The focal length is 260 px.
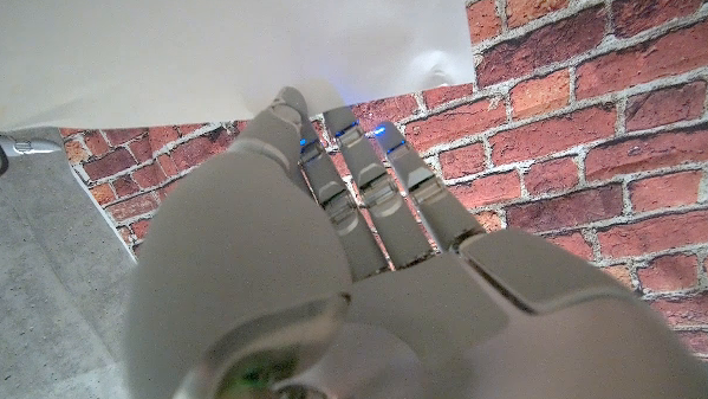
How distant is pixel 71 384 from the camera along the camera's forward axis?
2.168 feet

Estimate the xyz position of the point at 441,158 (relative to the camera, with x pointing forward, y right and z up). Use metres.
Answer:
(0.531, 0.172, 0.074)

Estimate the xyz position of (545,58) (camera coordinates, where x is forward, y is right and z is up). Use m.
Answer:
(0.449, 0.310, 0.209)

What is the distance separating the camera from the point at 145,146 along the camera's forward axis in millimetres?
737

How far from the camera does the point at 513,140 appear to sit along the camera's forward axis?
49.4 centimetres

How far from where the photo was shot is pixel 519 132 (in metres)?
0.488

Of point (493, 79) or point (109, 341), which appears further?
point (109, 341)

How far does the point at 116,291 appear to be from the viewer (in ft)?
2.620

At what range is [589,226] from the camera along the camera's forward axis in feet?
1.616

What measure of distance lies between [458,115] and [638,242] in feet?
1.208

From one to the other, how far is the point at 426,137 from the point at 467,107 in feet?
0.279

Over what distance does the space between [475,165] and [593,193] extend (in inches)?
7.85

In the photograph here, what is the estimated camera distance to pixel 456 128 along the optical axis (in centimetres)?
51.2

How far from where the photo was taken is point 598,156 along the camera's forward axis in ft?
1.557

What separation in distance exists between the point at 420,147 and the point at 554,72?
0.767 feet

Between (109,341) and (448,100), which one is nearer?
(448,100)

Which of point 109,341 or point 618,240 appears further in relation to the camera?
point 109,341

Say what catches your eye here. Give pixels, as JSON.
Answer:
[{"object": "white file", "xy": [206, 49]}]
